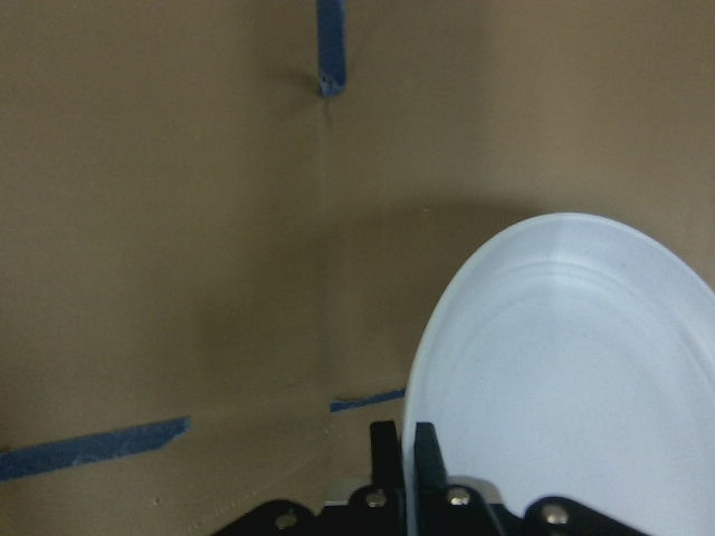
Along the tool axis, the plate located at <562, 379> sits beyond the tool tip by 5.6 centimeters.
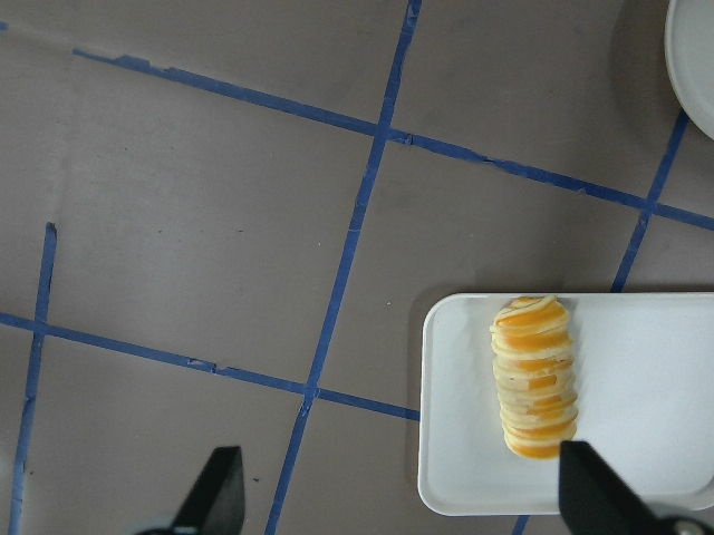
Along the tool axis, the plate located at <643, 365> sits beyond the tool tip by 30.4 centimeters.
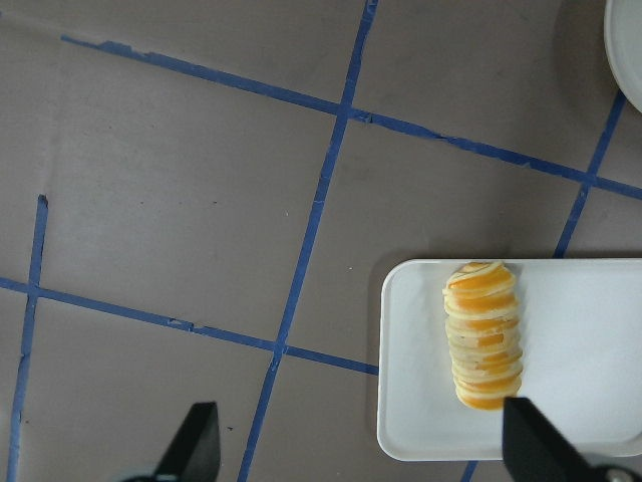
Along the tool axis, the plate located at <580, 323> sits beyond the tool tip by 29.8 centimeters.
